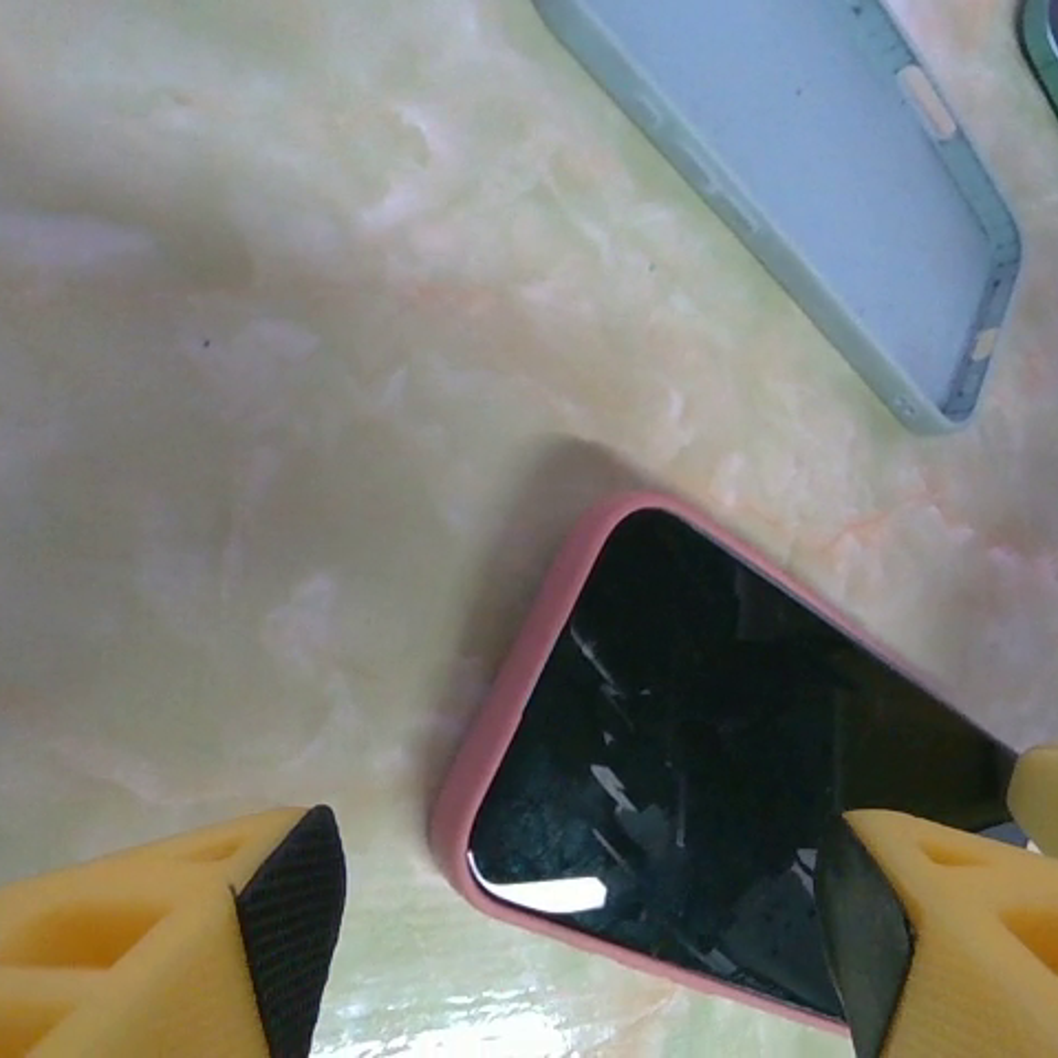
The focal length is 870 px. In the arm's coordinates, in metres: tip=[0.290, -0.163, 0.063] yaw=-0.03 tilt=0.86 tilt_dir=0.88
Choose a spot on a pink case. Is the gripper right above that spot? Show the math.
Pink case: at (508, 688)
Where the gripper would land: (395, 749)
Error right in the image: about 0.015 m
Error up in the image: about 0.009 m
Image right, in the arm's axes = (cos(yaw), sin(yaw)) = (cos(-0.03), sin(-0.03)) = (1.000, -0.030)
Image up, in the arm's axes = (-sin(yaw), cos(yaw)) = (0.030, 1.000)
Move = error right * image right + error up * image up = 0.015 * (1.000, -0.030) + 0.009 * (0.030, 1.000) = (0.015, 0.009) m
New position = tip + move = (0.290, -0.163) + (0.015, 0.009) = (0.305, -0.154) m
Distance to move = sqrt(0.015^2 + 0.009^2) = 0.017 m
Lined up (within 0.02 m)? 0.017 < 0.02, so yes
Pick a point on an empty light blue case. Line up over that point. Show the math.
Empty light blue case: at (812, 155)
Where the gripper would land: (395, 749)
Error right in the image: about 0.094 m
Error up in the image: about 0.130 m
Image right, in the arm's axes = (cos(yaw), sin(yaw)) = (cos(-0.03), sin(-0.03)) = (1.000, -0.030)
Image up, in the arm's axes = (-sin(yaw), cos(yaw)) = (0.030, 1.000)
Move = error right * image right + error up * image up = 0.094 * (1.000, -0.030) + 0.130 * (0.030, 1.000) = (0.098, 0.127) m
New position = tip + move = (0.290, -0.163) + (0.098, 0.127) = (0.388, -0.036) m
Distance to move = sqrt(0.098^2 + 0.127^2) = 0.160 m
Already lined up (within 0.02 m)? 0.160 >= 0.02, so no
